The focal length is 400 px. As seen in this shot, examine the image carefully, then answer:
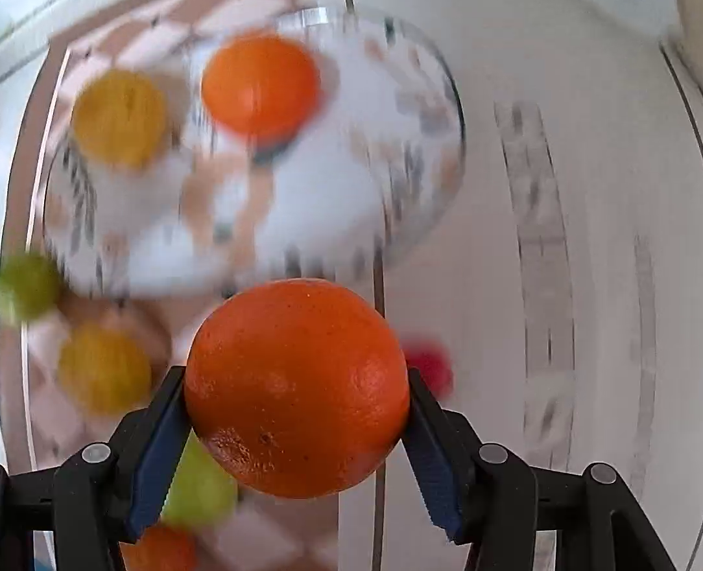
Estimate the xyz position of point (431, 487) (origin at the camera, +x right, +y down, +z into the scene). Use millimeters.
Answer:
(19, 45, 82)

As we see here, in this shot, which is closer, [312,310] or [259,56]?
[312,310]

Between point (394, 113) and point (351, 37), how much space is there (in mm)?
54

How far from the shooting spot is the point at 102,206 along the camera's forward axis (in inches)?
9.16

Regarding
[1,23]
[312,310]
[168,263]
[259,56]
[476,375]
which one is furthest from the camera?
[1,23]

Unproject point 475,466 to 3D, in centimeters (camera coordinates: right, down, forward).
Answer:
(2.7, 3.8, 7.6)

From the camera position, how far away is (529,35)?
0.199m

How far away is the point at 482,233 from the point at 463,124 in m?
0.055

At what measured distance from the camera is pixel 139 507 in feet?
0.201

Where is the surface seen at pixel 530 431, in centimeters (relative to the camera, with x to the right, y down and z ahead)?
(9.3, 7.4, 18.1)

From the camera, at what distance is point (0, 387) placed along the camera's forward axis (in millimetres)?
251

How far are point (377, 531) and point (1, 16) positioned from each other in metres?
0.576

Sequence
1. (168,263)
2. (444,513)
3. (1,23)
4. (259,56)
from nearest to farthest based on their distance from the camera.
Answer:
(444,513) < (259,56) < (168,263) < (1,23)

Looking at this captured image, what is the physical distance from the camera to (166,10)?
25.5cm

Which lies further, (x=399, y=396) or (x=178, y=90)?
(x=178, y=90)

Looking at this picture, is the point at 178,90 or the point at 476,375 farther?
the point at 178,90

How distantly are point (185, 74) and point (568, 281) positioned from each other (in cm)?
26.0

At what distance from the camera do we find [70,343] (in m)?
0.184

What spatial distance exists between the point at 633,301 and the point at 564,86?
0.419 ft

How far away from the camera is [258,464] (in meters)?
0.086

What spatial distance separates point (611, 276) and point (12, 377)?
1.455 ft

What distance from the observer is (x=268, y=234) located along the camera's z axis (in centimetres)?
20.6

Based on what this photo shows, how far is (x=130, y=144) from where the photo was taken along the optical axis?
0.188 m
